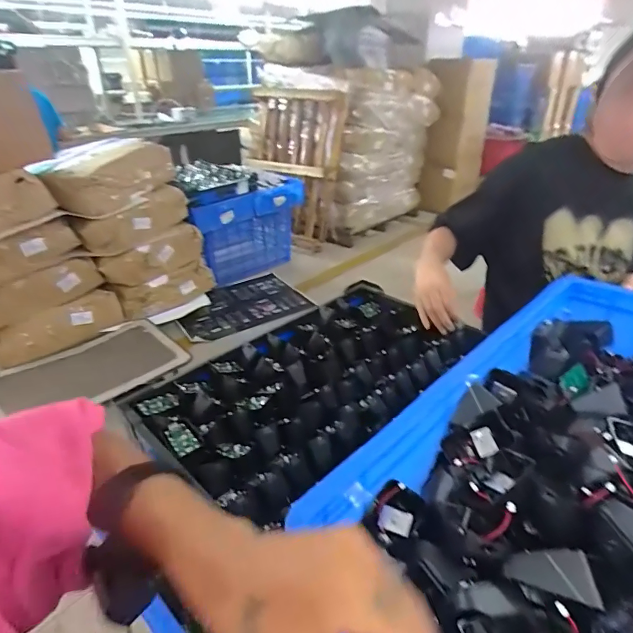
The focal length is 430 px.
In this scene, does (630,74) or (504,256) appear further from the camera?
(504,256)

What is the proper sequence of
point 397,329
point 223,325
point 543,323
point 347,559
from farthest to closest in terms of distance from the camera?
point 223,325 → point 397,329 → point 543,323 → point 347,559

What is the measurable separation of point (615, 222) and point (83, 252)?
1918mm

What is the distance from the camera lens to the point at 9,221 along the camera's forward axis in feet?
5.388

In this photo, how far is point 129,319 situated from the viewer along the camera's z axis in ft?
6.698

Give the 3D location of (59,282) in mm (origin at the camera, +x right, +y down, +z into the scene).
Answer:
(-1083, -143, 1815)

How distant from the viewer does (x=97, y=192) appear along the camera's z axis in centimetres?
186.5

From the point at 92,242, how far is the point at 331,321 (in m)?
1.439

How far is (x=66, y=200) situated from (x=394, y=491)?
1.886 m

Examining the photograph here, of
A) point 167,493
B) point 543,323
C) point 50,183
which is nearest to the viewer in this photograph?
point 167,493

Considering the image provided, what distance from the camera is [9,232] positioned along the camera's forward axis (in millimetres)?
1623

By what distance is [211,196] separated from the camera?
7.660ft

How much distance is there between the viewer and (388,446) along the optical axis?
0.406 meters

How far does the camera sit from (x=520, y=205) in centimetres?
93.7

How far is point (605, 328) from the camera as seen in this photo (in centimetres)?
69.4

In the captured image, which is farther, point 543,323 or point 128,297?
point 128,297

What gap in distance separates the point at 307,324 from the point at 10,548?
2.339 feet

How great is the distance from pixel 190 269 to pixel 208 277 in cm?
10.3

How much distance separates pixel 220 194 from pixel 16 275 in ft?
3.479

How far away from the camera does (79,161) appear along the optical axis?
6.840 feet

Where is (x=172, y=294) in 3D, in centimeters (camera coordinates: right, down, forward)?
(-75.4, -11.5, 226.4)

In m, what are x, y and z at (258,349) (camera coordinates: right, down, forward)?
(-0.110, 0.063, 0.815)

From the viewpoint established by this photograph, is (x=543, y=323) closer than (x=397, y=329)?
Yes
